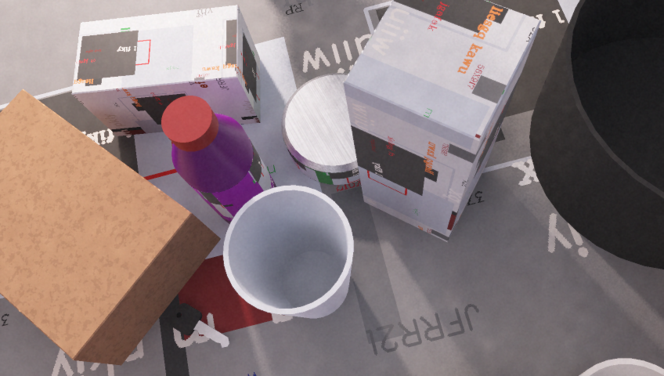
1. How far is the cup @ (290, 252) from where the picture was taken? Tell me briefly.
Its depth is about 42.1 cm.
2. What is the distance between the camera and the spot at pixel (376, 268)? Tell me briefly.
It's roughly 42.7 cm from the lens.
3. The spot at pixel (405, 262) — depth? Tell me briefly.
The camera is 42.6 cm from the spot at pixel (405, 262).
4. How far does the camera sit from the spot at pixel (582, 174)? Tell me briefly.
I'd estimate 35.8 cm.
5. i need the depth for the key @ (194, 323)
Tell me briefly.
42.4 cm, roughly.
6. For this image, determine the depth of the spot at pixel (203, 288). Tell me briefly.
Its depth is about 43.6 cm.
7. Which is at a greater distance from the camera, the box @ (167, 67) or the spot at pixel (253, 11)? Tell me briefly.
The spot at pixel (253, 11), I'd say.
